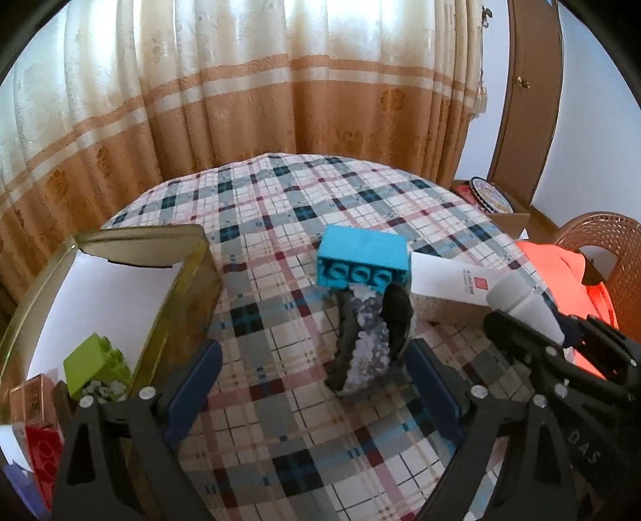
Is point (412, 324) more distant from the camera than 0.3 m?
Options: No | Yes
Answer: No
Which is nearest the camera out of point (302, 118) and point (183, 211)?
Options: point (302, 118) | point (183, 211)
Answer: point (183, 211)
So how far is point (359, 410) from point (302, 118)?
Options: 0.34 m | 0.58 m
Answer: 0.58 m
